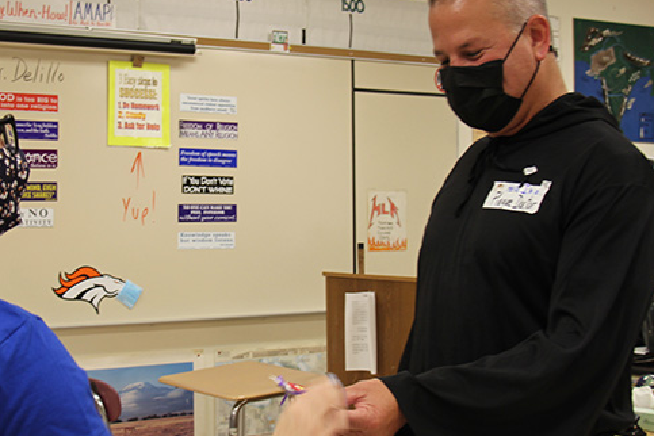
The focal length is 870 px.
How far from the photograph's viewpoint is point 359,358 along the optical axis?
3.06 metres

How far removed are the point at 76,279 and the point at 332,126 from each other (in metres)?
1.59

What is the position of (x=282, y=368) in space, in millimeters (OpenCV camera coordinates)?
(-201, 674, 3895)

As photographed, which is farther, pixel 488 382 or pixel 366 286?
pixel 366 286

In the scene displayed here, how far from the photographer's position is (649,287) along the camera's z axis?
1.44 metres

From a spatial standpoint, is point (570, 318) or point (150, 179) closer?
point (570, 318)

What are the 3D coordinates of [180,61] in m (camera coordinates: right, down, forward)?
(-0.72, -0.77, 4.23)

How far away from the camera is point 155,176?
13.7ft

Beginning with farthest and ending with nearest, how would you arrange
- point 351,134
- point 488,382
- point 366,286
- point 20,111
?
1. point 351,134
2. point 20,111
3. point 366,286
4. point 488,382

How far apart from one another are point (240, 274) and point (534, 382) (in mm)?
3125

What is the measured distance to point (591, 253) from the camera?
4.61 feet

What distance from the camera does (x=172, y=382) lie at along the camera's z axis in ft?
11.9

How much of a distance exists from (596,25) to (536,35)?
447 centimetres

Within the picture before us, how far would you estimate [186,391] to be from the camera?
168 inches

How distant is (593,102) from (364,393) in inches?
27.9

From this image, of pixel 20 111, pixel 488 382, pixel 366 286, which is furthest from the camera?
pixel 20 111

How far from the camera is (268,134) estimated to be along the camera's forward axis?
4479 millimetres

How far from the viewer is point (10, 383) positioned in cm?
94

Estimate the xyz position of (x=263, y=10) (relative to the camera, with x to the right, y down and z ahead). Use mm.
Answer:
(-331, -1079, 4483)

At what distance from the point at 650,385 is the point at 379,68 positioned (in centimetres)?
224

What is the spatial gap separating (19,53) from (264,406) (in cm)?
214

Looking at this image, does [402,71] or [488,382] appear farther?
[402,71]

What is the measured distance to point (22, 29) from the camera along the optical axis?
3.78 meters
